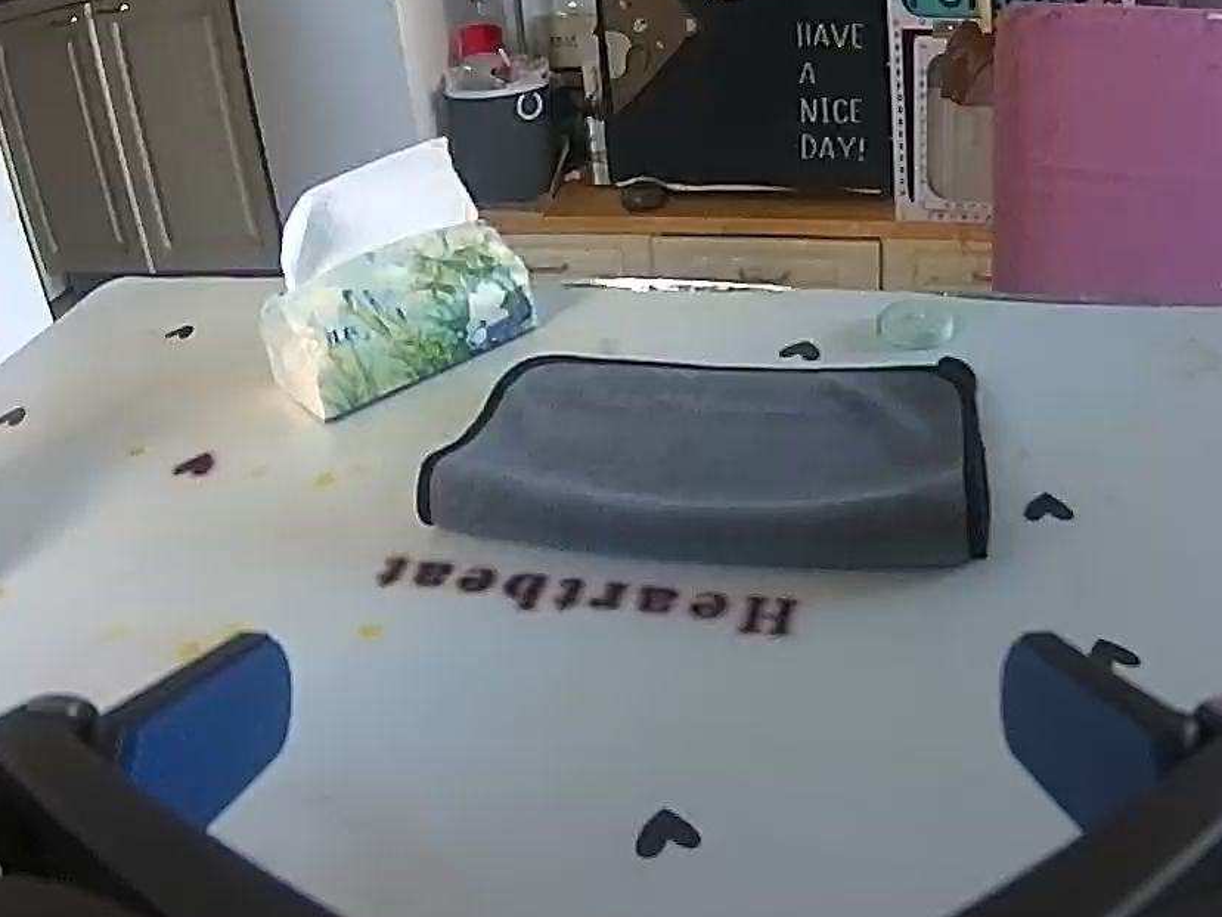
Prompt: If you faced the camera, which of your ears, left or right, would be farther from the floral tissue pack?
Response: Left.

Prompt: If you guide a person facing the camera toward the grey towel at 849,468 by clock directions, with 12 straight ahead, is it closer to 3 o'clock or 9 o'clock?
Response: 9 o'clock.

